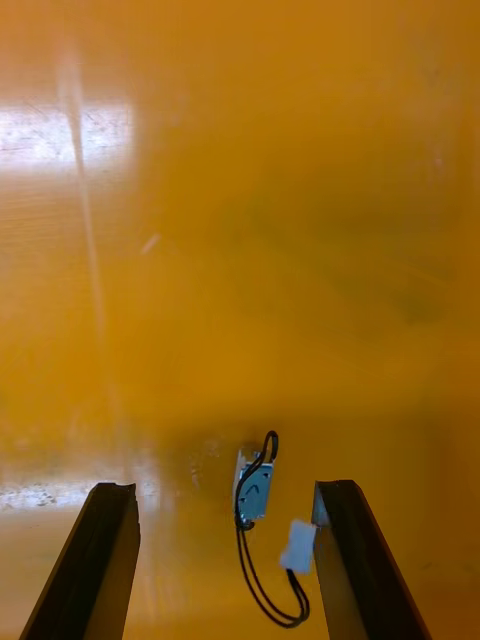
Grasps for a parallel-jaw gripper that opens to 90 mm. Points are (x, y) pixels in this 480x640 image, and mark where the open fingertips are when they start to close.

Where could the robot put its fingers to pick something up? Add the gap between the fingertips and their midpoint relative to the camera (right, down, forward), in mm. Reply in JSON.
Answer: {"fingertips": [[199, 479], [293, 497]], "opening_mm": 34, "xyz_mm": [6, 61, 133]}

